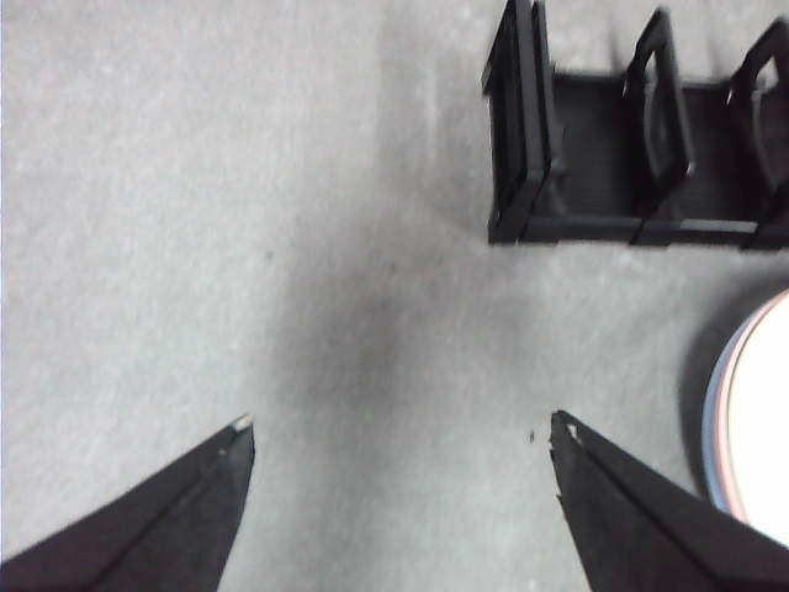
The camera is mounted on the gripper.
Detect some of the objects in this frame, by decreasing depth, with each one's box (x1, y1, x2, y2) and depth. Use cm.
black dish rack: [482, 0, 789, 249]; 35.6 cm
white round plate: [724, 291, 789, 546]; 32.4 cm

